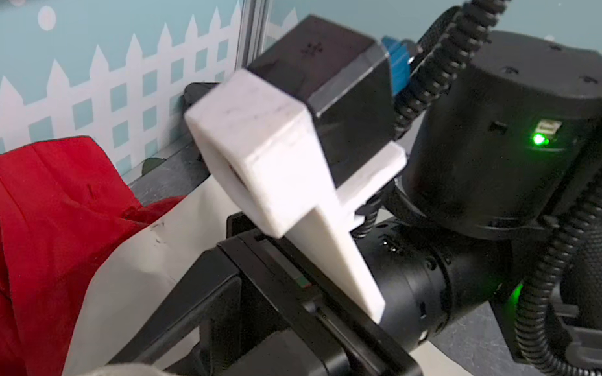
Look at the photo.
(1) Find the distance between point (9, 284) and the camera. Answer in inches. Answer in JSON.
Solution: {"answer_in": 13.5}
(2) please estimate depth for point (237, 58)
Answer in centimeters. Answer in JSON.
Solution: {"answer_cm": 79.6}
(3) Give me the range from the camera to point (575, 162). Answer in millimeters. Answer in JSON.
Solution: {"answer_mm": 167}
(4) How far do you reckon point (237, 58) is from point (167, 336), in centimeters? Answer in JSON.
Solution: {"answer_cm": 70.3}
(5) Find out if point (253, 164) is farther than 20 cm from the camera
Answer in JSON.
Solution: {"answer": false}
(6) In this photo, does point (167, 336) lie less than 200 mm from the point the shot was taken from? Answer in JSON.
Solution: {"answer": true}
